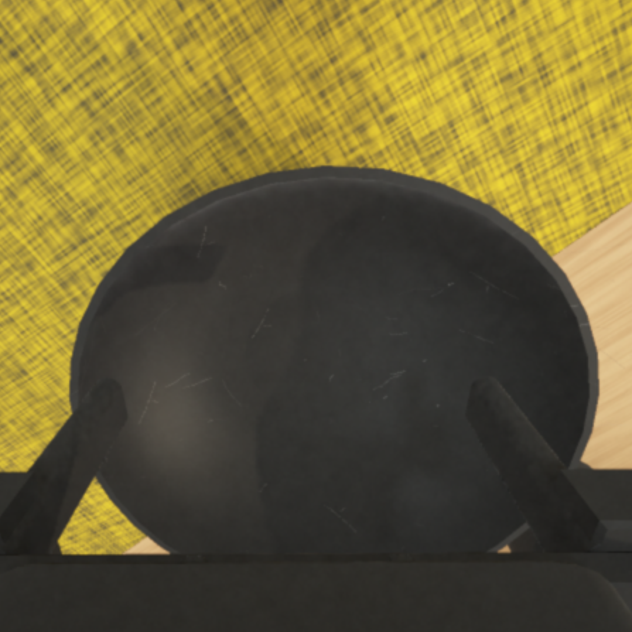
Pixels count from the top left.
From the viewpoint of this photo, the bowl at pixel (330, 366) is 18.6 centimeters away.
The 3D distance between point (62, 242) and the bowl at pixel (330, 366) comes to 13.0 centimeters.
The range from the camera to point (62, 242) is 16.2 centimeters.
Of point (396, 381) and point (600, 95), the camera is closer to point (600, 95).
